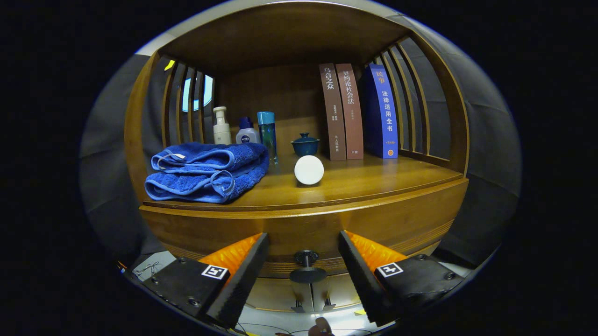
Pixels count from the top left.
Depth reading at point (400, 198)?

It's about 133 mm away.

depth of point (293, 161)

Close to 355 mm.

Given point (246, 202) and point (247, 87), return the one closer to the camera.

Should be point (246, 202).

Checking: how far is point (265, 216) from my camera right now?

130 mm, roughly.

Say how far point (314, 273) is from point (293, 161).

Best guess: 287 mm.

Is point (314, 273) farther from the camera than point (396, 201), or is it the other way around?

That would be point (396, 201).

